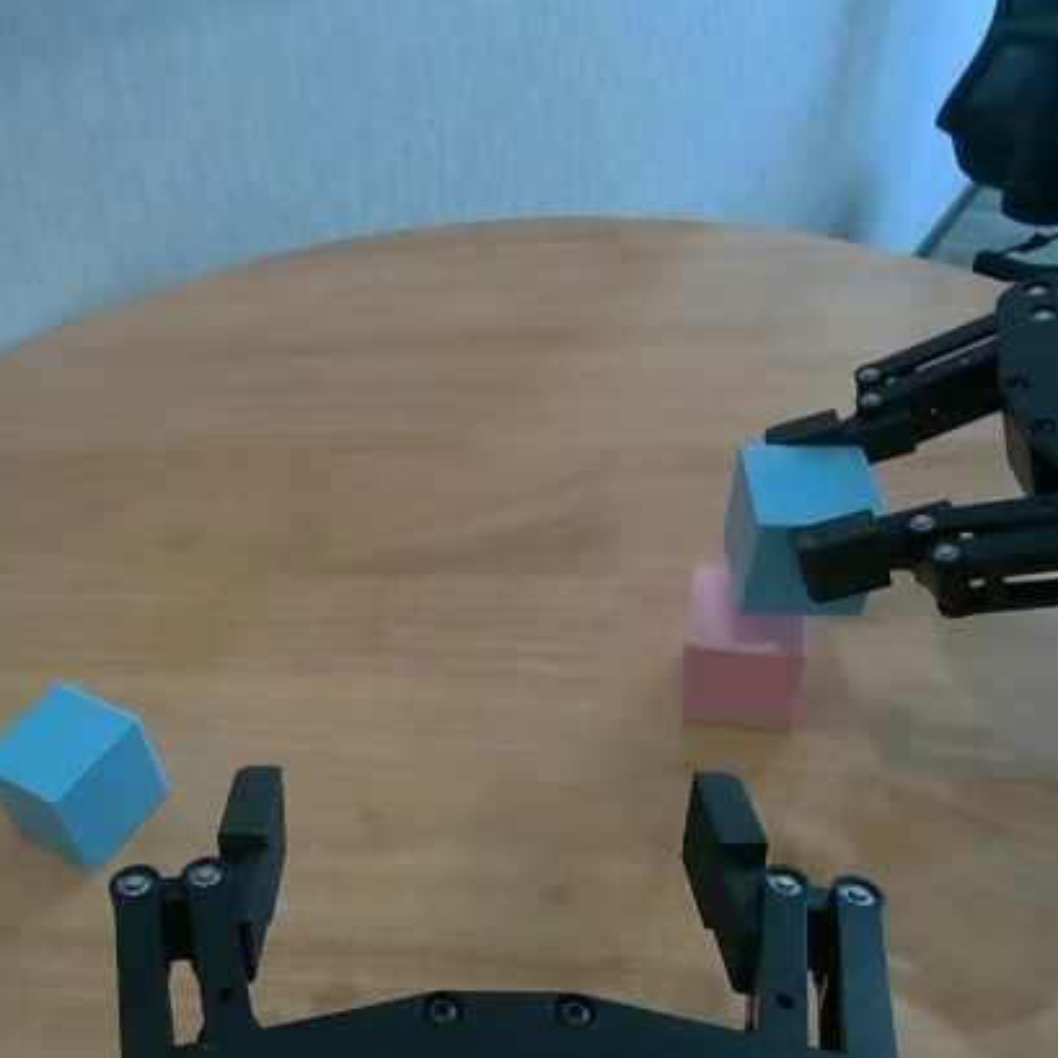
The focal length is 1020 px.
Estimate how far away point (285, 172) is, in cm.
63.6
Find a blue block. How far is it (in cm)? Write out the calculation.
Position in the image: (76, 777)
Edges: (20, 716), (134, 829)
Span in the image = sqrt((134 - 20)**2 + (829 - 716)**2) = 161 px
Physical span ~ 4.2 cm
Distance = focal length * physical span / span in the image = 1020 * 4.2 / 161 = 26.6 cm
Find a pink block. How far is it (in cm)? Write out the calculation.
Position in the image: (741, 660)
Edges: (687, 644), (803, 659)
Span in the image = sqrt((803 - 687)**2 + (659 - 644)**2) = 117 px
Physical span ~ 2.8 cm
Distance = focal length * physical span / span in the image = 1020 * 2.8 / 117 = 24.4 cm
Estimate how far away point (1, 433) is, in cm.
44.9
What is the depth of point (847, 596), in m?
0.23
